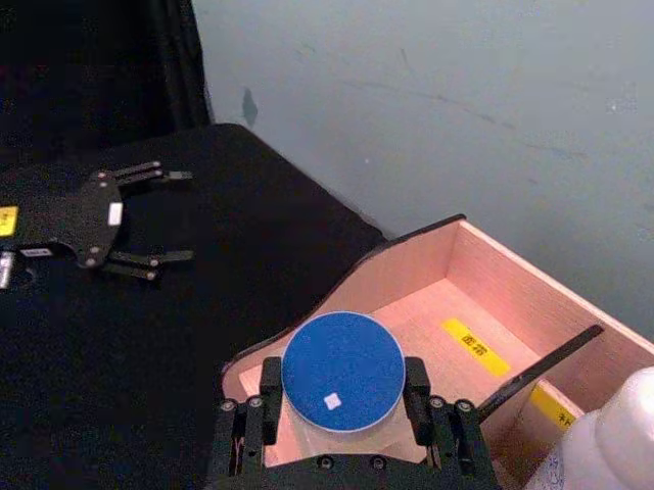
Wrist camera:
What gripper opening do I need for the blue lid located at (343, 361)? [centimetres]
Approximately 4.6 centimetres.

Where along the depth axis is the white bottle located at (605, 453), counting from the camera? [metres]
0.126 metres.

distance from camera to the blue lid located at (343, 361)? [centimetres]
The camera is 15.3 centimetres from the blue lid located at (343, 361).

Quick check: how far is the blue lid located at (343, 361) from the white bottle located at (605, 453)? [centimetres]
Around 8.9 centimetres, point to point.

